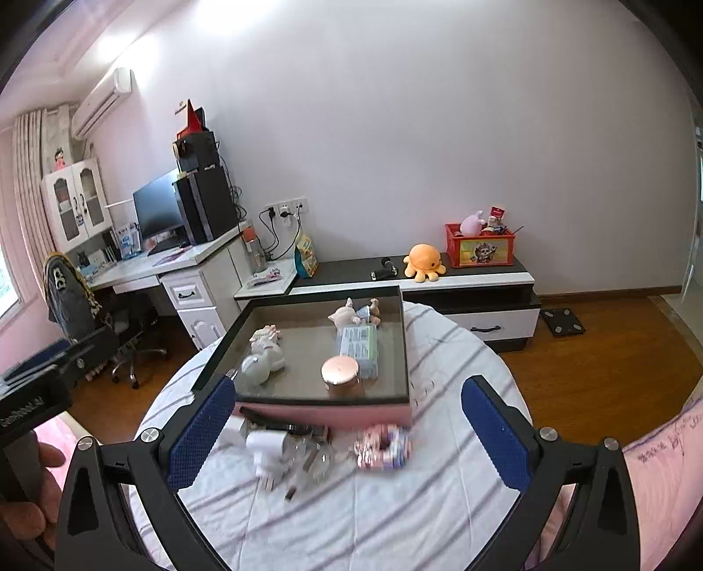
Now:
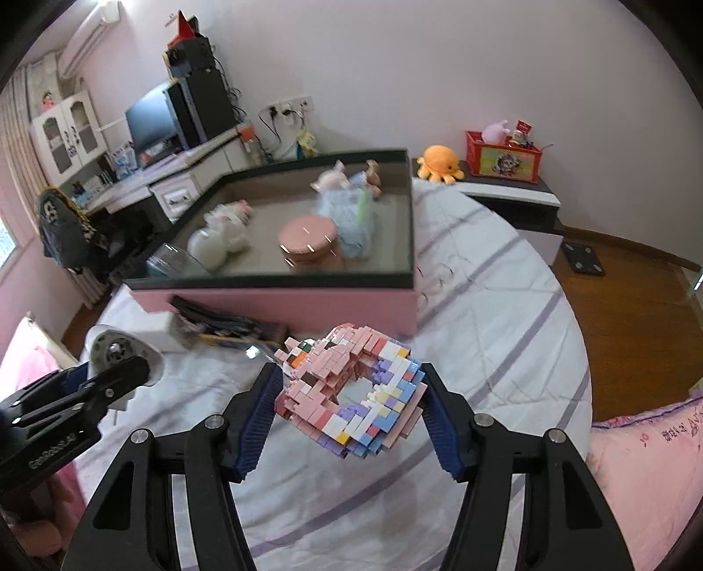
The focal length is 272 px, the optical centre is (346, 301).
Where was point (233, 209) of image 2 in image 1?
[269, 336]
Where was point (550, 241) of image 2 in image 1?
[527, 316]
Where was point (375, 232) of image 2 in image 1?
[379, 356]
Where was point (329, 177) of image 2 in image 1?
[343, 314]
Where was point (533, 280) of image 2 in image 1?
[488, 381]
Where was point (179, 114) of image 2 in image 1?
[187, 209]
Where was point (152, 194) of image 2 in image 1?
[160, 284]
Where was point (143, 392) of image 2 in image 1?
[216, 473]
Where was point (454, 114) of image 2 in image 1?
[435, 210]
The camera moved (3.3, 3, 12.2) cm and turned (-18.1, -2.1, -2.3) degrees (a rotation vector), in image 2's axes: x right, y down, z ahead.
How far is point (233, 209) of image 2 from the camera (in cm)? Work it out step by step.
Same point in image 1: (269, 336)
Lens distortion: too large to triangulate
Depth ≈ 31.4 cm
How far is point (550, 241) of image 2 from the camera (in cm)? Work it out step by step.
Same point in image 1: (527, 316)
Lens distortion: too large to triangulate
Depth ≈ 91.3 cm
